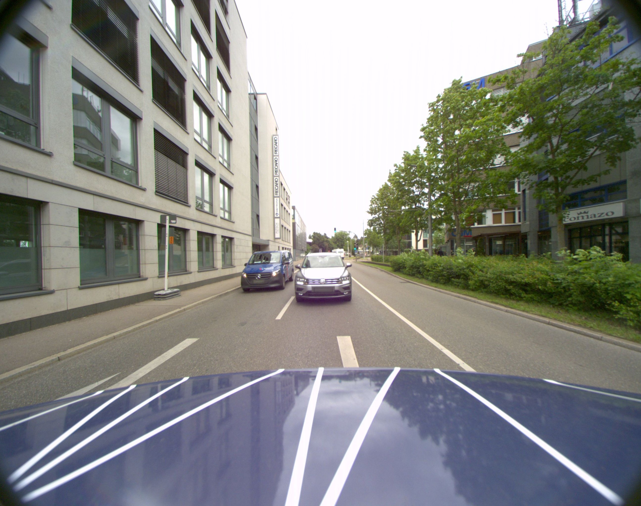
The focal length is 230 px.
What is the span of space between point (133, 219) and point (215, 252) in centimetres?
586

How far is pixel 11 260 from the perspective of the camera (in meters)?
4.63

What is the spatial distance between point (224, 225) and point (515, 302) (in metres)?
14.5

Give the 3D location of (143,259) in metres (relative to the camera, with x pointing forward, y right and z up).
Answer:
(7.72, -6.13, -0.13)

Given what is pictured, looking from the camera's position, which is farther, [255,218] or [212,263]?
[255,218]

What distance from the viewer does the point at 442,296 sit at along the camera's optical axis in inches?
354

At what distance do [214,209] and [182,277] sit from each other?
4.92m

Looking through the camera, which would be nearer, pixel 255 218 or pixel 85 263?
pixel 85 263

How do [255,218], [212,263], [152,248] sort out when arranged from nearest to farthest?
[152,248]
[212,263]
[255,218]

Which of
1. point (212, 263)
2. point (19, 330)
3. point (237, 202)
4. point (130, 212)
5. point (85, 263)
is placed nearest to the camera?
point (19, 330)

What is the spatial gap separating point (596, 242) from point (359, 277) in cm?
1915

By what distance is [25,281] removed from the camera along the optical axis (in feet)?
16.0

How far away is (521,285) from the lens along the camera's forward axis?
620 cm

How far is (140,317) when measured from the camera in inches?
248

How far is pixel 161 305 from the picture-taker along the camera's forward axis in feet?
25.3

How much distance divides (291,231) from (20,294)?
40.9 meters

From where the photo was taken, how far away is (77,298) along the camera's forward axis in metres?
5.63

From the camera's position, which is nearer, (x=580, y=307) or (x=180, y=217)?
(x=580, y=307)

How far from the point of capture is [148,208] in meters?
8.03

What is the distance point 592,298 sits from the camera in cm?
487

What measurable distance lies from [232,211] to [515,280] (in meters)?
15.5

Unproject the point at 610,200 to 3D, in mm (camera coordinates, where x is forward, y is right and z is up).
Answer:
(12060, 15479, 2959)

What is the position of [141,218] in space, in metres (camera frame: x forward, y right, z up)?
(7.68, -6.14, 1.27)
